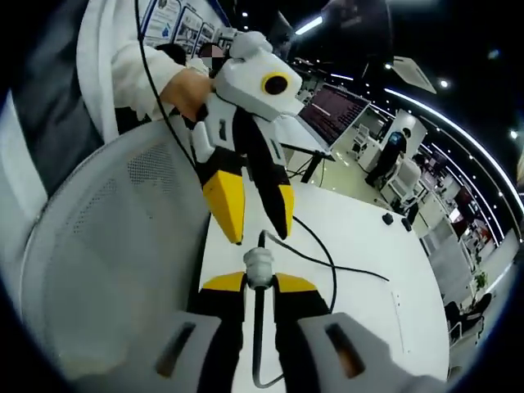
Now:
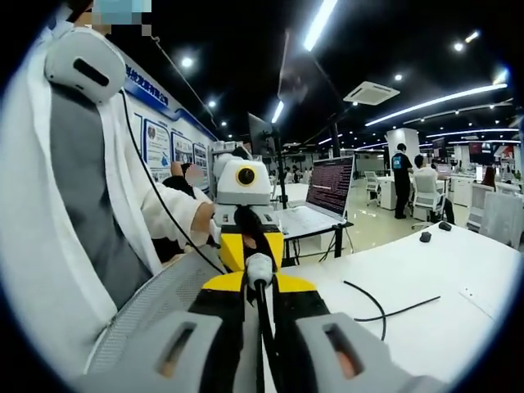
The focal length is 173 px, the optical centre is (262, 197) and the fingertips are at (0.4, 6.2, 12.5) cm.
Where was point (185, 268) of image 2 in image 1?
[145, 138]
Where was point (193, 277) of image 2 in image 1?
[152, 152]
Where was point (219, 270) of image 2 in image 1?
[186, 153]
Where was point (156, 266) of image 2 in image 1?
[111, 135]
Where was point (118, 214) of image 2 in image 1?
[81, 70]
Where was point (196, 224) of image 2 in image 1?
[169, 90]
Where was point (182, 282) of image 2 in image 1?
[136, 155]
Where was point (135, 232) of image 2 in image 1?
[96, 93]
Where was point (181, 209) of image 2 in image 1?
[158, 66]
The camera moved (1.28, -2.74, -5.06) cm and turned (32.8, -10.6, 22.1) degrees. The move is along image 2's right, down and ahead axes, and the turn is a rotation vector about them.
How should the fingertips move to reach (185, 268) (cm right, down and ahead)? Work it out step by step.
In image 1: (145, 138)
Lens distortion: too large to triangulate
Depth by eye ~ 26.3 cm
Right of the camera ~ -13.5 cm
Down from the camera ~ 12.4 cm
Offset = (right, down, depth) - fingertips = (-13.5, 12.4, 26.3) - (0.4, 6.2, 12.5) = (-13.9, 6.2, 13.8) cm
Between the fingers? no
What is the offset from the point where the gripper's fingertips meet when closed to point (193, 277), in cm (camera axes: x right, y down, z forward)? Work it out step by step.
In image 1: (152, 152)
Lens distortion: too large to triangulate
Depth by eye ~ 26.8 cm
Right of the camera ~ -12.3 cm
Down from the camera ~ 14.5 cm
Offset = (right, down, depth) - fingertips = (-12.3, 14.5, 26.8) - (0.4, 6.2, 12.5) = (-12.7, 8.3, 14.3) cm
Between the fingers? no
